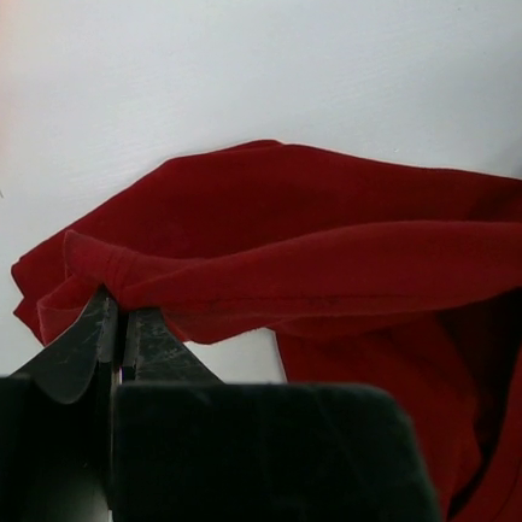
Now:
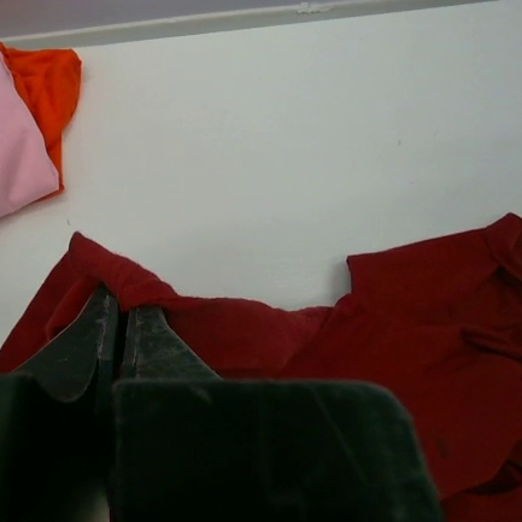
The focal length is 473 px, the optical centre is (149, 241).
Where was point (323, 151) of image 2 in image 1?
[382, 25]
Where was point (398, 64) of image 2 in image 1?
out of view
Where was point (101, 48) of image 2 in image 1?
out of view
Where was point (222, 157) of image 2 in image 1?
[212, 60]
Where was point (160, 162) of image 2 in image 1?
[118, 81]
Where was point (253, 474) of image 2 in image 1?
on the gripper
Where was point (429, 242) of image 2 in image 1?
out of view
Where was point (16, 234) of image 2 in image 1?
out of view
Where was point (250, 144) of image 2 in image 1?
[256, 29]
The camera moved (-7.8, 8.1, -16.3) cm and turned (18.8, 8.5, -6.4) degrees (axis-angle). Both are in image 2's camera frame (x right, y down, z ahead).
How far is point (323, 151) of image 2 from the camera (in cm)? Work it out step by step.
In image 1: (382, 25)
Lens distortion: small
Without the rotation = (382, 25) rotated by (-18.8, -8.5, 6.4) degrees = (297, 220)
Shift in y = 220 - 151 = 69 px
Pixels from centre = 220 - 241 = -21 px
Depth = (focal length * move down - pixels from centre * move ahead) / shift = (473 * 8.1 - (-21) * (-16.3)) / 69 = (3831.3 - 342.3) / 69 = 3489 / 69 = 50.6 cm
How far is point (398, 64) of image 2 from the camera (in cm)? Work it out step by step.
In image 1: out of view, so can't triangulate
Depth by eye ≈ 54.9 cm
